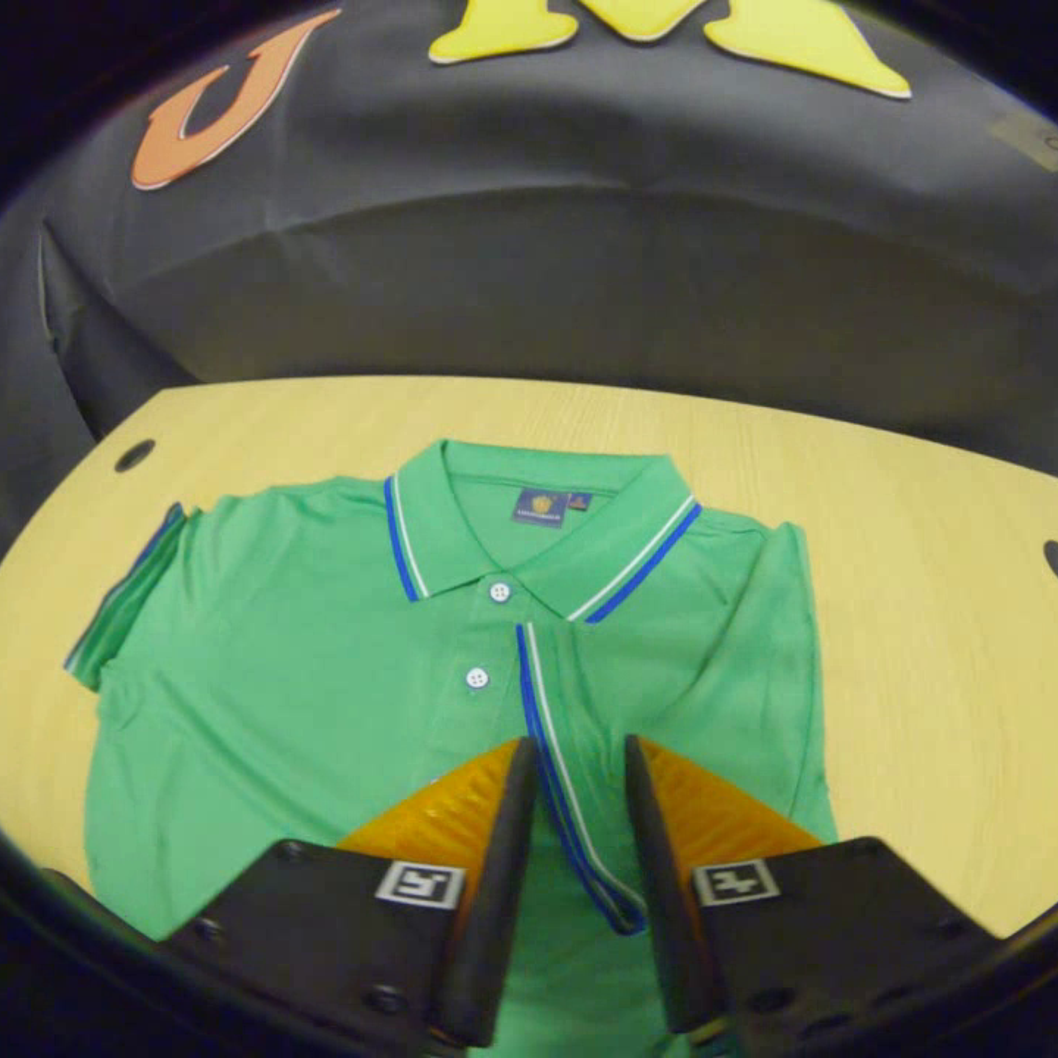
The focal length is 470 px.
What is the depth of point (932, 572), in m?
0.232
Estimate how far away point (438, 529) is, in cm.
24.4
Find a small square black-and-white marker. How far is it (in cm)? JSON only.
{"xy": [731, 883], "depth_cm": 5.9}
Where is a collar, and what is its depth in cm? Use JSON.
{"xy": [588, 570], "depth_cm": 23.0}
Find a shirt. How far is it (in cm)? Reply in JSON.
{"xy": [353, 626], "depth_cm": 20.6}
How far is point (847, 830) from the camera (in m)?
0.131
